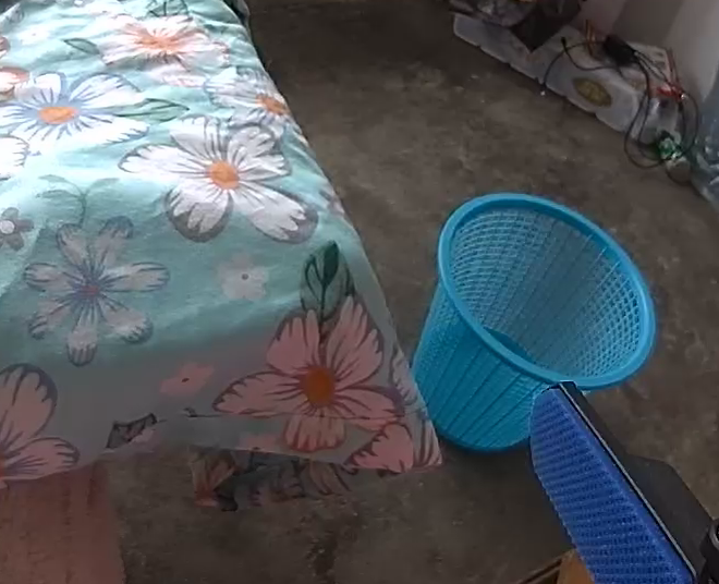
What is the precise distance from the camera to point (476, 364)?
655 millimetres

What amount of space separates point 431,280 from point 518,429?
27.7 cm

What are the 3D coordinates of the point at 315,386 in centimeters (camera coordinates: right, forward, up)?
(-1.6, 24.7, -3.5)

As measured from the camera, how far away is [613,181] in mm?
1205

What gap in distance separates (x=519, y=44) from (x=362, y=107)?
42.7 cm

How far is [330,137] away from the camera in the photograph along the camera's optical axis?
3.482 ft

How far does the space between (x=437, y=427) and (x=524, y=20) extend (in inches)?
33.66

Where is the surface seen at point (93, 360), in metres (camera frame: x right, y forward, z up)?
(-0.083, 0.199, -0.023)

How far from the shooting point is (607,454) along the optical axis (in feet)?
0.301

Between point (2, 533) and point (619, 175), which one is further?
point (619, 175)

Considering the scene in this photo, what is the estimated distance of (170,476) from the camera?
0.660 metres

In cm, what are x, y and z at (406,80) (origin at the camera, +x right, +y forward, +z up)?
(9.7, 122.9, 40.1)

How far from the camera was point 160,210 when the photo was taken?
0.753 feet

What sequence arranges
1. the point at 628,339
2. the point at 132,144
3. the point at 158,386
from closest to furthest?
the point at 158,386, the point at 132,144, the point at 628,339

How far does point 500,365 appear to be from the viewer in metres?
0.631

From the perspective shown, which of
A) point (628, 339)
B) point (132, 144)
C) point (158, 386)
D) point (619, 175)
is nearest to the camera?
point (158, 386)

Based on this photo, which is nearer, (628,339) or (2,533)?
(2,533)

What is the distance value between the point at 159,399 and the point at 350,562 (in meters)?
0.509

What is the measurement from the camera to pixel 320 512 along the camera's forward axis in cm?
68.3

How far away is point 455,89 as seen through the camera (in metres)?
1.254

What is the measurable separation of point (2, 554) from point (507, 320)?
679 mm

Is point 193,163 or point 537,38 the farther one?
point 537,38

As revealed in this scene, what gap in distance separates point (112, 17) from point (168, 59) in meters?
0.047
